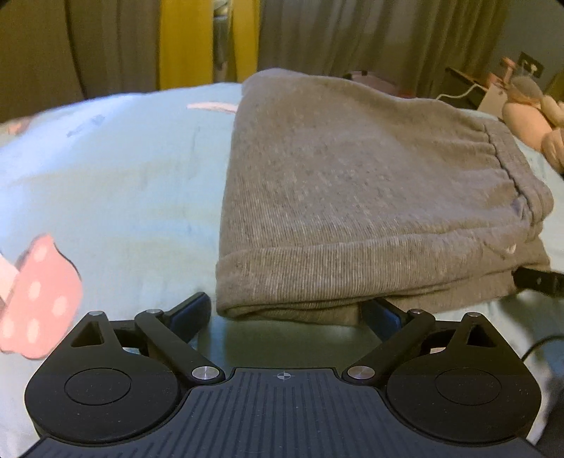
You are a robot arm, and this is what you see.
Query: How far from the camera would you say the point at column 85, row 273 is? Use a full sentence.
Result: The range from the camera to the point at column 85, row 273 is 5.7 in.
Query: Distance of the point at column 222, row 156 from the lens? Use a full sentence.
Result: The point at column 222, row 156 sits 9.1 in from the camera.
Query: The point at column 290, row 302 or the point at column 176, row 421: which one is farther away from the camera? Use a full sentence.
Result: Comparing how far the point at column 290, row 302 and the point at column 176, row 421 are from the camera, the farther is the point at column 290, row 302.
